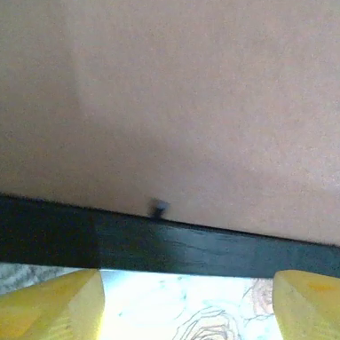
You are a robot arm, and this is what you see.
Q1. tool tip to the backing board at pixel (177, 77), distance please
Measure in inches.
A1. 2.7 inches

